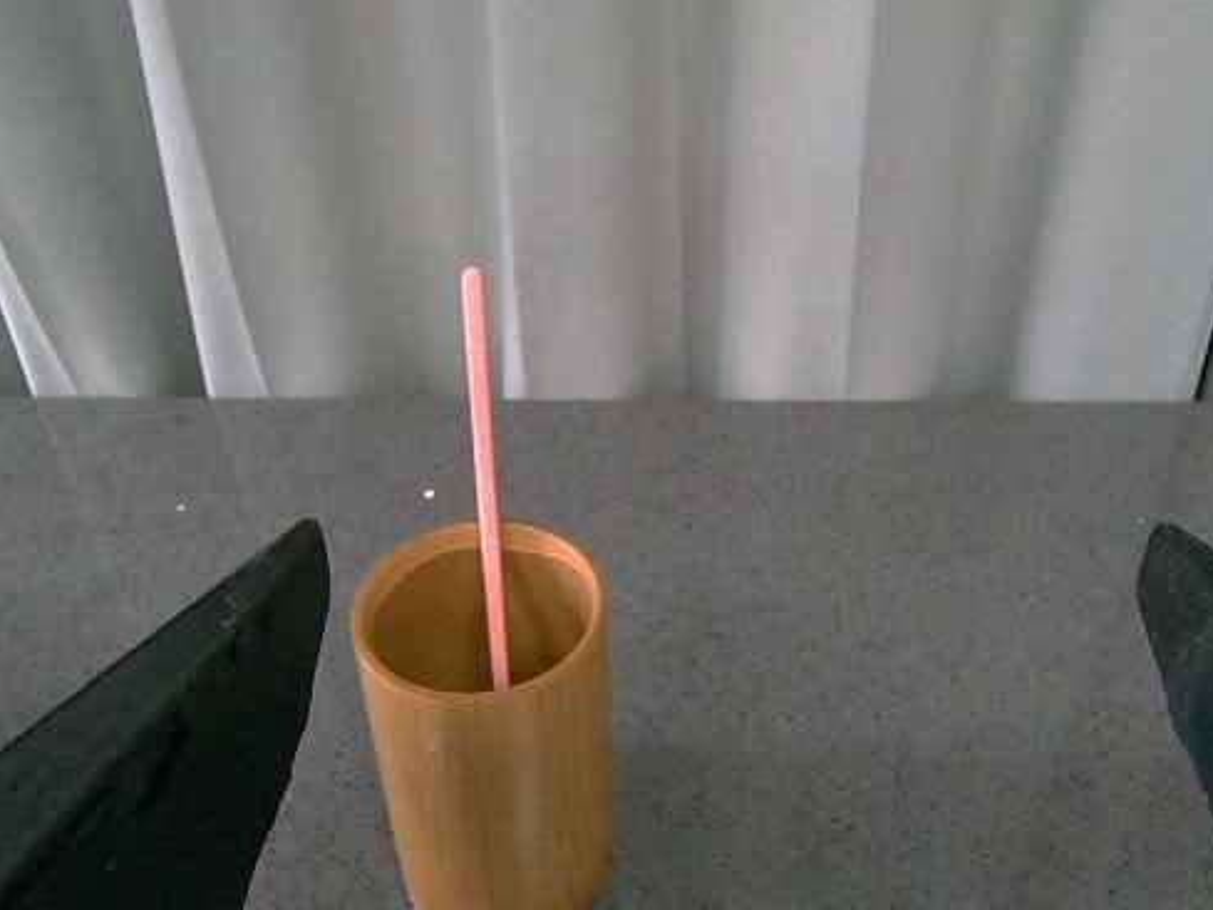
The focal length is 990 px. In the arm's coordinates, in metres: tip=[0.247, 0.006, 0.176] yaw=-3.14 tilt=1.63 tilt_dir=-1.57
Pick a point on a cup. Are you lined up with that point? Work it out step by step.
Cup: at (497, 774)
Spot straight below the gripper: below the image
Error right in the image ≈ -0.055 m
Error up in the image ≈ 0.125 m
Image right, in the arm's axes = (cos(yaw), sin(yaw)) = (cos(-3.14), sin(-3.14)) = (-1.000, -0.002)
Image up, in the arm's axes = (-sin(yaw), cos(yaw)) = (0.002, -1.000)
Move = error right * image right + error up * image up = -0.055 * (-1.000, -0.002) + 0.125 * (0.002, -1.000) = (0.055, -0.125) m
New position = tip + move = (0.247, 0.006) + (0.055, -0.125) = (0.302, -0.119) m
Length of the move = sqrt(0.055^2 + (-0.125)^2) = 0.137 m
Lined up (within 0.02 m)? 0.137 >= 0.02, so no
